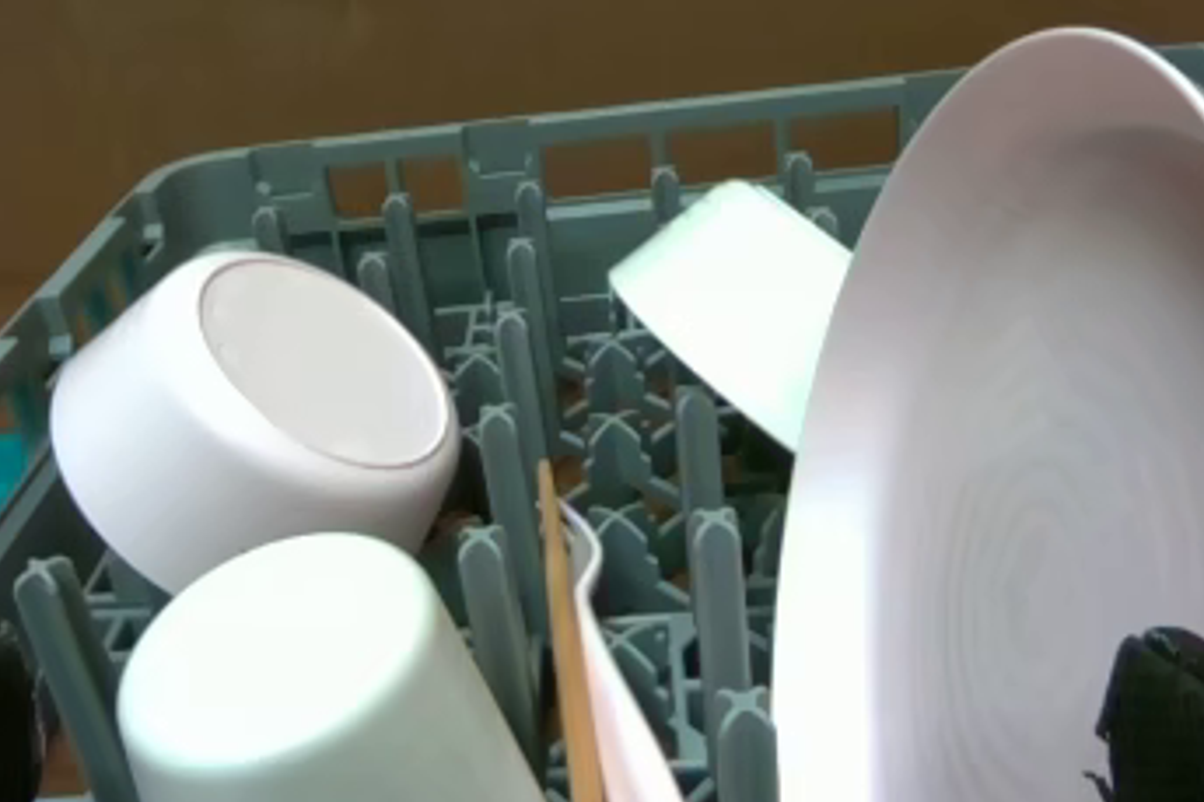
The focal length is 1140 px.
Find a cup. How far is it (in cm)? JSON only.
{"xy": [327, 765], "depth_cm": 17.3}
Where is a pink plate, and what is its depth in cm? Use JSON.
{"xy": [1114, 453], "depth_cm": 20.4}
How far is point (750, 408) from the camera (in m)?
0.28
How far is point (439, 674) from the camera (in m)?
0.19
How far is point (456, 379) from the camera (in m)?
0.44
